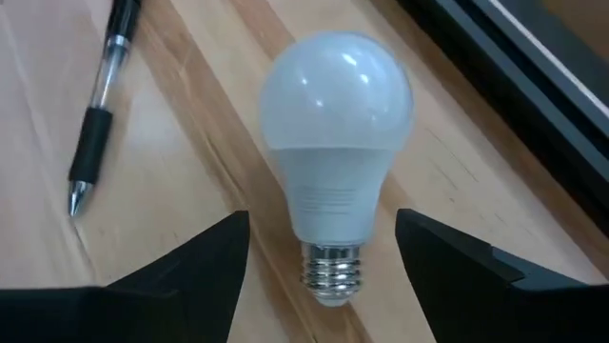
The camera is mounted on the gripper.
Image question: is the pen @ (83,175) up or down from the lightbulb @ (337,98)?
Down
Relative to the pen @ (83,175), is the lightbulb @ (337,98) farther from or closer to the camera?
Closer
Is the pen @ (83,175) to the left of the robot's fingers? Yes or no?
Yes
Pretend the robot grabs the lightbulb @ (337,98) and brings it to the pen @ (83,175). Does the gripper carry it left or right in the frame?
Left
